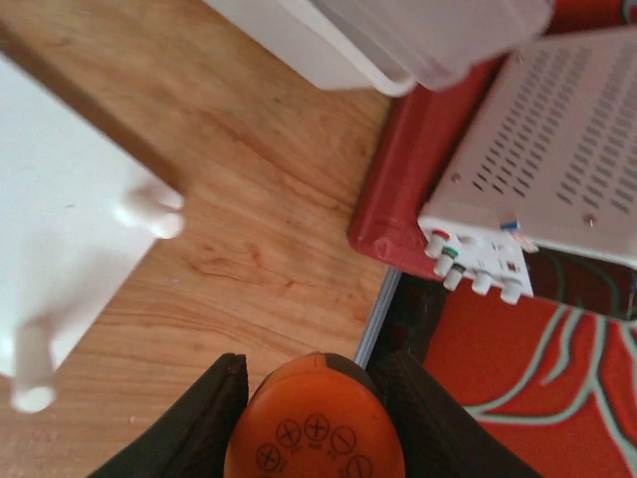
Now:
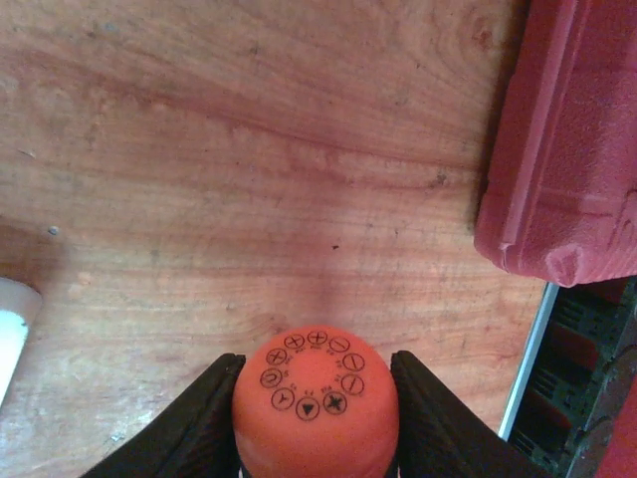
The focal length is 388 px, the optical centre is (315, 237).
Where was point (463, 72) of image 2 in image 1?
[352, 163]
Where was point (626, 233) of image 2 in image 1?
[409, 242]
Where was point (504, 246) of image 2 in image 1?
[359, 238]
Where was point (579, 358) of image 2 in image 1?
[399, 338]
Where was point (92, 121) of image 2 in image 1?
[217, 141]
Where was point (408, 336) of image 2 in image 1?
[311, 282]
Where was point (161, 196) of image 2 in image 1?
[230, 176]
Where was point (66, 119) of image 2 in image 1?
[209, 137]
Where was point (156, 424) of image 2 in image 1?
on the gripper
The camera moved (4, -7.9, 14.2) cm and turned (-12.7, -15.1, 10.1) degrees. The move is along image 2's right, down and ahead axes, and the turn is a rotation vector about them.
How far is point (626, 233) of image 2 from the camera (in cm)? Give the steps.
Match in image 1: (409, 242)
Lens distortion: small
With the camera's turn undone = (409, 242) rotated by (12.7, 15.1, -10.1) degrees = (523, 121)
Parallax in y = 121 − 233 = -112 px
Pixels from centre = 121 − 237 = -116 px
Depth = (focal length × move down − pixels from centre × move ahead) ÷ parallax = (388 × (-7.9) − (-116) × 14.2) ÷ (-112) = (-3065.2 − (-1647.2)) ÷ (-112) = -1418 ÷ (-112) = 12.7 cm
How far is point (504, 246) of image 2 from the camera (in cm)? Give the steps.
Match in image 1: (359, 238)
Lens distortion: small
With the camera's turn undone = (359, 238) rotated by (12.7, 15.1, -10.1) degrees = (462, 129)
Parallax in y = 129 − 246 = -117 px
Pixels from centre = 129 − 237 = -108 px
Depth = (focal length × move down − pixels from centre × move ahead) ÷ parallax = (388 × (-7.9) − (-108) × 14.2) ÷ (-117) = (-3065.2 − (-1533.6)) ÷ (-117) = -1531.6 ÷ (-117) = 13.1 cm
